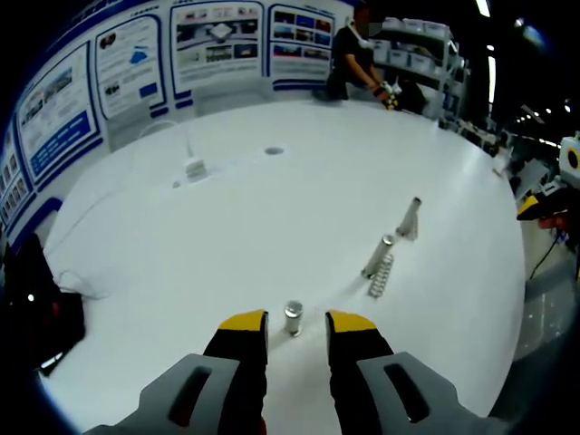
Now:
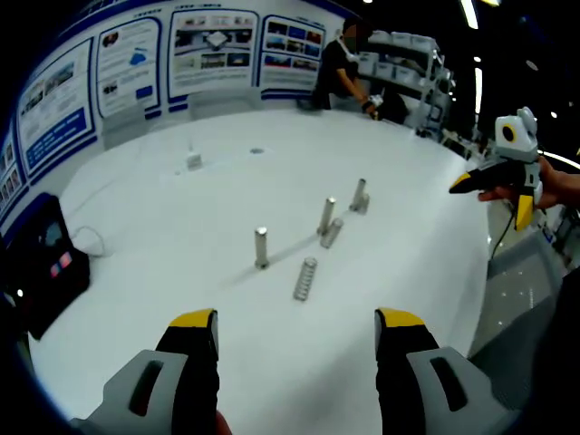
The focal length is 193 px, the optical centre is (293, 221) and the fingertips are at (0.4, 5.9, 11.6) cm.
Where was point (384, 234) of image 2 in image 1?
[438, 267]
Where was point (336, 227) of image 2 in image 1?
[386, 265]
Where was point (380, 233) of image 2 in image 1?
[433, 266]
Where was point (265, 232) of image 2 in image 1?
[297, 315]
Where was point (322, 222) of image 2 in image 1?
[370, 263]
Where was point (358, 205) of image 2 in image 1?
[407, 229]
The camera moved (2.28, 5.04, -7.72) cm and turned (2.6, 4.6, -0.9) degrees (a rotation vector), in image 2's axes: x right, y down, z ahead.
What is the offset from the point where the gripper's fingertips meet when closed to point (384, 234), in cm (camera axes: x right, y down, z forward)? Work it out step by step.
In image 1: (438, 267)
Lens distortion: too large to triangulate
Estimated depth ≈ 28.2 cm
Right of the camera ≈ 14.6 cm
Down from the camera ≈ 2.0 cm
Offset = (right, down, depth) - fingertips = (14.6, 2.0, 28.2) - (0.4, 5.9, 11.6) = (14.2, -3.9, 16.6) cm
If I closed now, would that point be between the fingertips? no
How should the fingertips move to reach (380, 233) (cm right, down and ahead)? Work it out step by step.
In image 1: (433, 266)
Lens distortion: too large to triangulate
Estimated depth ≈ 28.3 cm
Right of the camera ≈ 13.8 cm
Down from the camera ≈ 1.8 cm
Offset = (right, down, depth) - fingertips = (13.8, 1.8, 28.3) - (0.4, 5.9, 11.6) = (13.4, -4.1, 16.7) cm
If I closed now, would that point be between the fingertips? no
